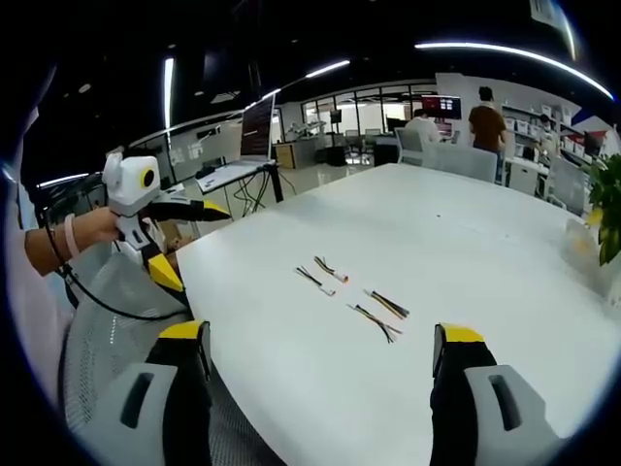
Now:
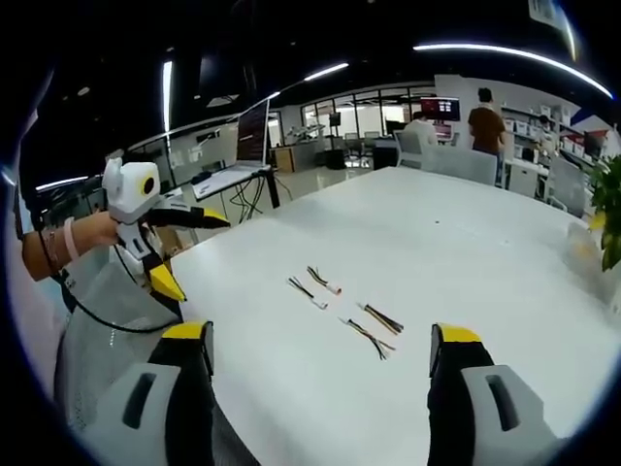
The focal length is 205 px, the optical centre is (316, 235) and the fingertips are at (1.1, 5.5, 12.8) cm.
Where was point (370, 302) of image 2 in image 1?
[376, 289]
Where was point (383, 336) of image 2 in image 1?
[390, 321]
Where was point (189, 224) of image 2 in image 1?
[190, 218]
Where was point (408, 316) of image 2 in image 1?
[414, 304]
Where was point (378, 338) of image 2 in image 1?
[386, 322]
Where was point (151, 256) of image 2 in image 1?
[150, 247]
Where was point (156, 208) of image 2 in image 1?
[156, 201]
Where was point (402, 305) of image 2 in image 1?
[407, 292]
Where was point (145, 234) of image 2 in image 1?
[145, 227]
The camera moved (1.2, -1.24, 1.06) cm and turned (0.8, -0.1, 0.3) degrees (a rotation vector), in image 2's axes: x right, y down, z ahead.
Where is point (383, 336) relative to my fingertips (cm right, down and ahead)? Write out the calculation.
In image 1: (390, 321)
Lens distortion: too large to triangulate
Depth ≈ 23.9 cm
Right of the camera ≈ 9.0 cm
Down from the camera ≈ 13.4 cm
Offset = (right, down, depth) - fingertips = (9.0, 13.4, 23.9) - (1.1, 5.5, 12.8) = (7.9, 7.9, 11.1) cm
Is that point where the fingertips would close? no
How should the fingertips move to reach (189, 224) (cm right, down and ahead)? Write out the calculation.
In image 1: (190, 218)
Lens distortion: too large to triangulate
Depth ≈ 26.3 cm
Right of the camera ≈ -19.0 cm
Down from the camera ≈ -1.7 cm
Offset = (right, down, depth) - fingertips = (-19.0, -1.7, 26.3) - (1.1, 5.5, 12.8) = (-20.1, -7.2, 13.5) cm
Is that point where the fingertips would close? no
